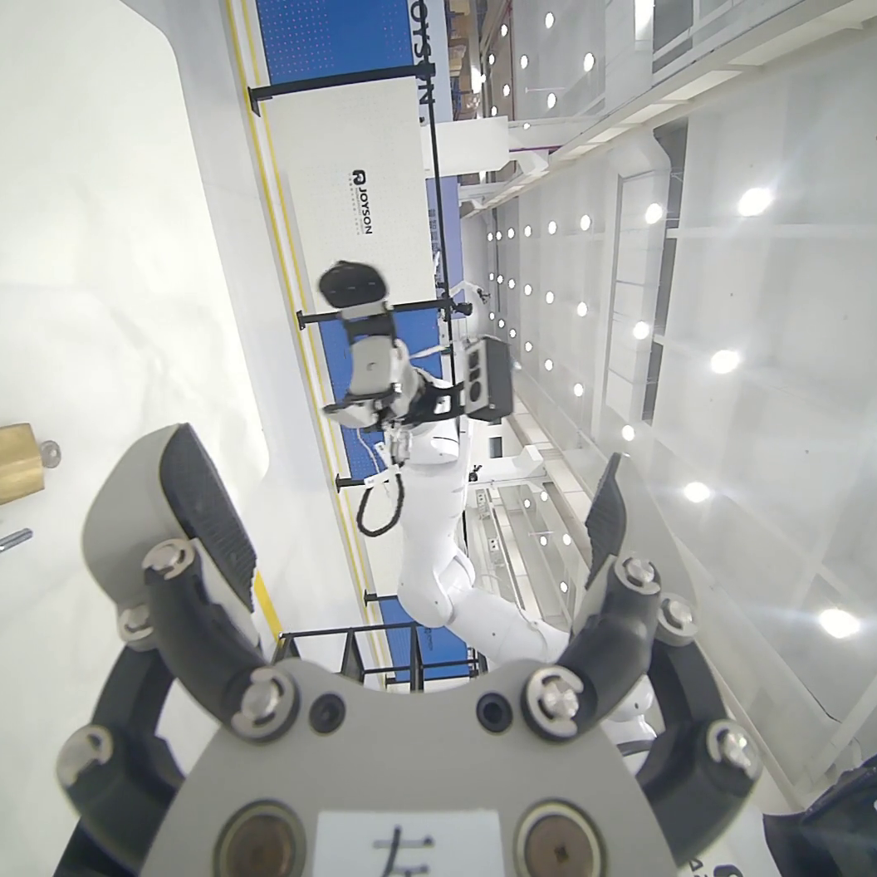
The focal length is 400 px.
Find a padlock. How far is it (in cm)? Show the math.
Pixel: (10, 461)
Opposite edges: (11, 425), (25, 495)
Size in the image = √((25 - 11)² + (495 - 425)²) = 71 px
Actual size ≈ 4.5 cm
Distance = focal length · actual size / size in the image = 400 · 4.5 / 71 = 25.4 cm
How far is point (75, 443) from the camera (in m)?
0.288
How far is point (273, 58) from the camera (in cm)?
225.7
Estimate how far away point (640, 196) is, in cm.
535.1
